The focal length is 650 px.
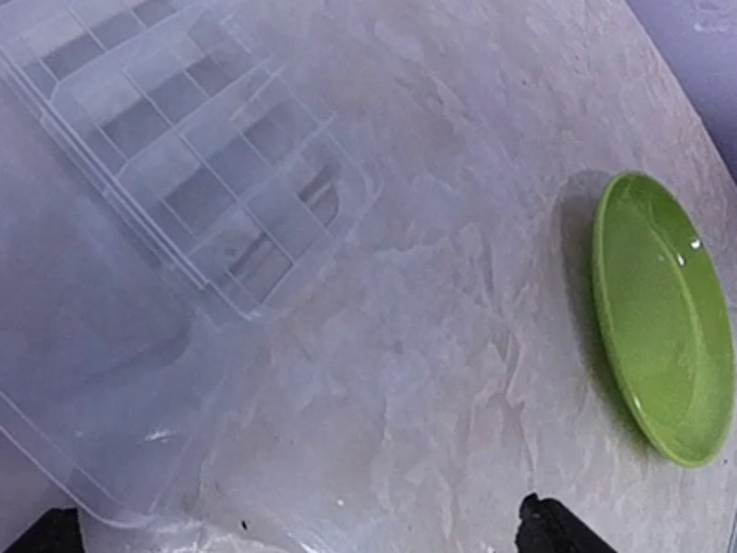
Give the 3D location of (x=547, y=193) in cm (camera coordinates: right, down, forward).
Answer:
(8.1, -3.6, 28.4)

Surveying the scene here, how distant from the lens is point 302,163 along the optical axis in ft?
0.645

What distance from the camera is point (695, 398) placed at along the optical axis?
0.316m

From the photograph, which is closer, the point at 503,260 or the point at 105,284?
the point at 105,284

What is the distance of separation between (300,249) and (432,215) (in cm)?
6.1

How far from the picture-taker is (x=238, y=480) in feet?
0.506

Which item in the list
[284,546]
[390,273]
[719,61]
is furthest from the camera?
[719,61]

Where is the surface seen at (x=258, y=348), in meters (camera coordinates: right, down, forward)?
(-0.029, 0.019, 0.168)

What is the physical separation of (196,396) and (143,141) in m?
0.069

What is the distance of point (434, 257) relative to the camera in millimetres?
222

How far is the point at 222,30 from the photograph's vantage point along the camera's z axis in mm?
192

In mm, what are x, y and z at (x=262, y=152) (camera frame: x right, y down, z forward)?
(-31, -37, 188)

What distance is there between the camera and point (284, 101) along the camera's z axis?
0.200m

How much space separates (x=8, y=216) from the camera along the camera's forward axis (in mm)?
134

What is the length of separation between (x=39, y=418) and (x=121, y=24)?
113 mm

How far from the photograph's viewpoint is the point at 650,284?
316mm

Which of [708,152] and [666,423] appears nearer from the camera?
[666,423]

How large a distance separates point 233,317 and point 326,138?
0.072m

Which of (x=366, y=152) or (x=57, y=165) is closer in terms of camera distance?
(x=57, y=165)

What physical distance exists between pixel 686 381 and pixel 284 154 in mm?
249

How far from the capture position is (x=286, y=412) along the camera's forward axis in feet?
0.553

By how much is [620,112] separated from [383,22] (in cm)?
19.8

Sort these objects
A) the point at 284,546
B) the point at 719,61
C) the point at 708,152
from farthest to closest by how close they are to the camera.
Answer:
1. the point at 719,61
2. the point at 708,152
3. the point at 284,546
